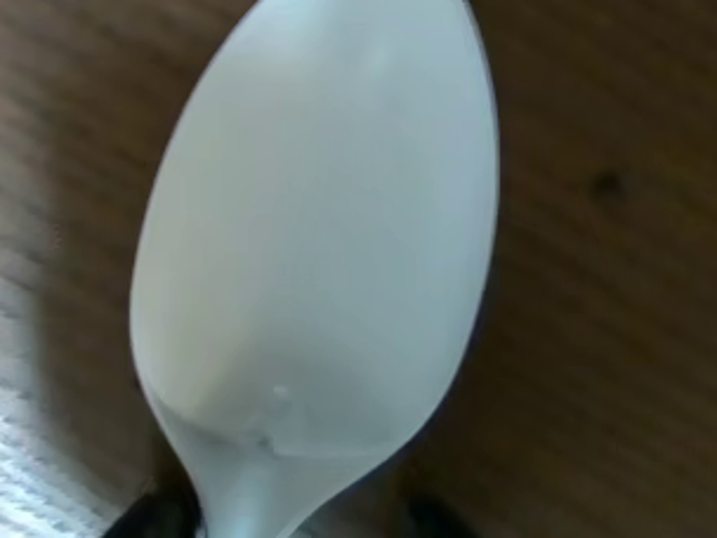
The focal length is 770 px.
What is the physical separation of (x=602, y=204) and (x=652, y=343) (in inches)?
0.71

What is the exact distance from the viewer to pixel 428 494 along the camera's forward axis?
0.093 meters

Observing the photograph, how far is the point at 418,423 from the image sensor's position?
9.0 centimetres

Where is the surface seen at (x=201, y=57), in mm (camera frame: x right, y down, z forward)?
(-17, -22, 79)

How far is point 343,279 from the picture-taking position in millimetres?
84

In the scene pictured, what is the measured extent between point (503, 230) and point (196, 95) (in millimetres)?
36

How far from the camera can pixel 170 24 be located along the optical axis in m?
0.078

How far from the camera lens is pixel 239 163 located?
0.261ft

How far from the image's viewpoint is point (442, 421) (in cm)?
9.3

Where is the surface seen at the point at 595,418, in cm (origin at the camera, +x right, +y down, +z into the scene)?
(2.8, 1.8, 9.5)

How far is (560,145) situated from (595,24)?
1.3 cm

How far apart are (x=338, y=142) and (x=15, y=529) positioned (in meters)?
0.063

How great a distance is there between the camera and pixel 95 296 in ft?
0.280

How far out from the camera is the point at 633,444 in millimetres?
96

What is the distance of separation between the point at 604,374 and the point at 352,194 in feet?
0.123

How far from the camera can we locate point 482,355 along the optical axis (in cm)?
9.1

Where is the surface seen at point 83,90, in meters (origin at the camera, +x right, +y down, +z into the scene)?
(-0.029, -0.019, 0.079)
